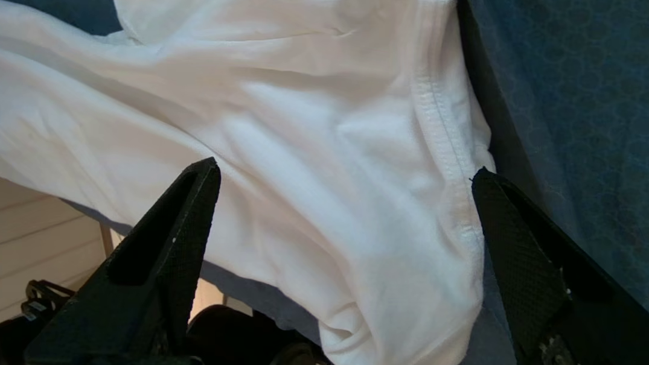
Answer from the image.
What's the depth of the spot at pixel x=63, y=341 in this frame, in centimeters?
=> approximately 6.1 cm
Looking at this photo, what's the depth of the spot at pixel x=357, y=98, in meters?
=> approximately 0.201 m
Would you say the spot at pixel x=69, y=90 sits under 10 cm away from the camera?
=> no
